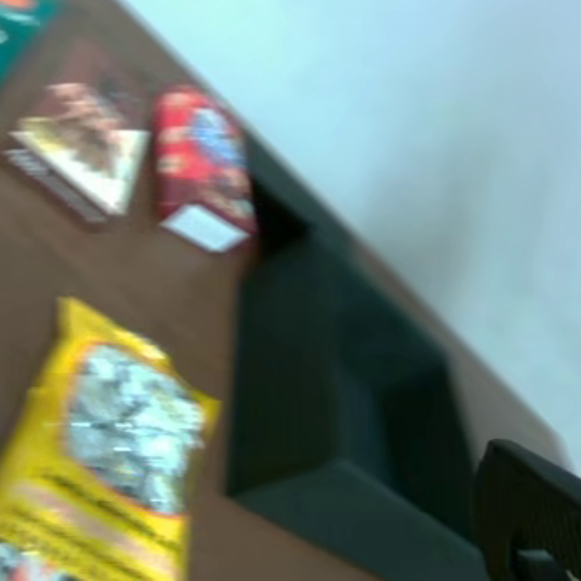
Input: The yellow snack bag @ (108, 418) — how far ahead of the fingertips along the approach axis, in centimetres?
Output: Something like 13 centimeters.
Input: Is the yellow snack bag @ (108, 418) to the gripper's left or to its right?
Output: The answer is left.
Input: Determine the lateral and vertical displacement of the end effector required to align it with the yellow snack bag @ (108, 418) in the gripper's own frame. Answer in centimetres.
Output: The gripper should go 5 centimeters to the left and 10 centimeters down.
